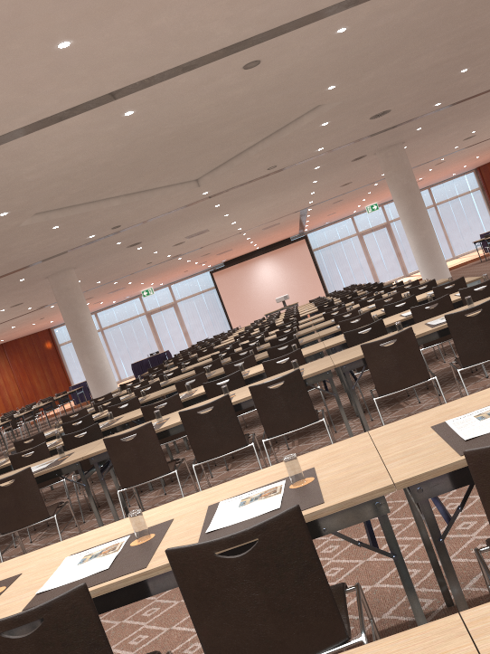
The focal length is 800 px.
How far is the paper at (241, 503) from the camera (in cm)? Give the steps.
Edge pixels: (206, 531), (285, 481)
Physical size ~ 35.4 cm
Size in the image = sqrt((285 - 206)**2 + (531 - 481)**2) = 93 px
Distance = focal length * physical size / size in the image = 800 * 35.4 / 93 = 304.5 cm
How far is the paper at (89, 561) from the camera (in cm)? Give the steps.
Edge pixels: (37, 592), (130, 535)
Physical size ~ 41.7 cm
Size in the image = sqrt((130 - 37)**2 + (592 - 535)**2) = 109 px
Distance = focal length * physical size / size in the image = 800 * 41.7 / 109 = 306.1 cm
